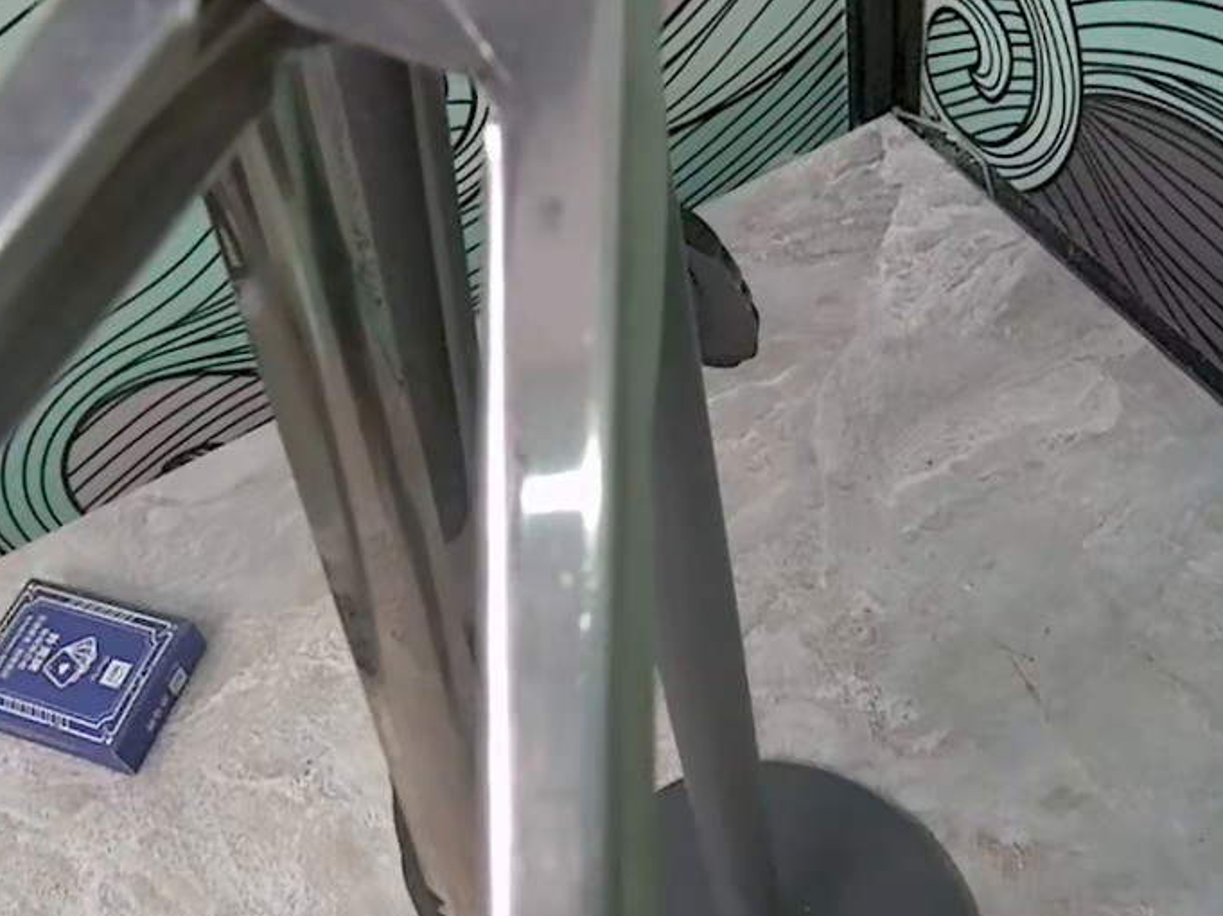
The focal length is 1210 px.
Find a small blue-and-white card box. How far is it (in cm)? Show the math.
Pixel: (74, 681)
Opposite edges: (52, 746), (100, 600)
Span in the image = √((100 − 52)² + (746 − 600)²) = 154 px
True span ≈ 6.2 cm
Distance from the camera = focal length × true span ÷ span in the image = 1210 × 6.2 ÷ 154 = 48.7 cm
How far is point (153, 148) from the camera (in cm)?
9.2
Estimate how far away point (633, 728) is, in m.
0.084
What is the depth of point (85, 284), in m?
0.094
